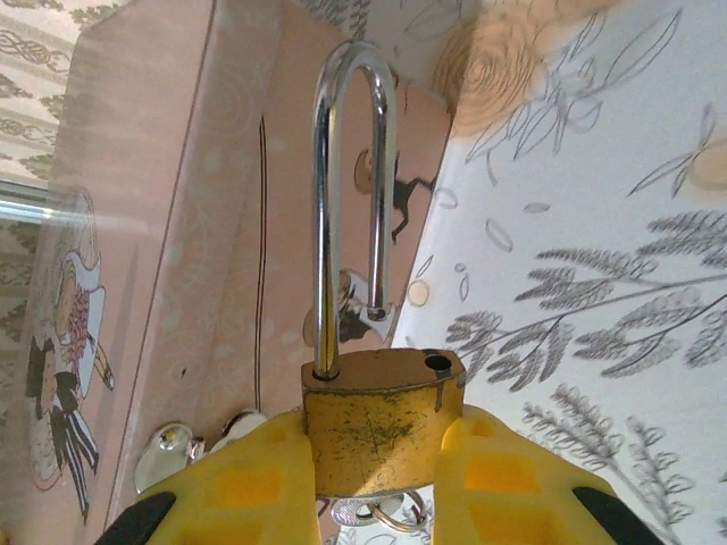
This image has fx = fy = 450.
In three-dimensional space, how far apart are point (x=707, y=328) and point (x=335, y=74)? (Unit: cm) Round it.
Around 9 cm.

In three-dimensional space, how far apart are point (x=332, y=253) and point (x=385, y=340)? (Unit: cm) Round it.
Around 9 cm.

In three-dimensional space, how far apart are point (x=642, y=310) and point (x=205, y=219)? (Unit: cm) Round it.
Around 11 cm.

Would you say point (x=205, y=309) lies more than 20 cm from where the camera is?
No.

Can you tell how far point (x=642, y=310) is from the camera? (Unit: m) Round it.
Around 0.11 m.

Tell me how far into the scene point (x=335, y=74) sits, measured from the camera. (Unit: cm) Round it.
Around 7 cm.

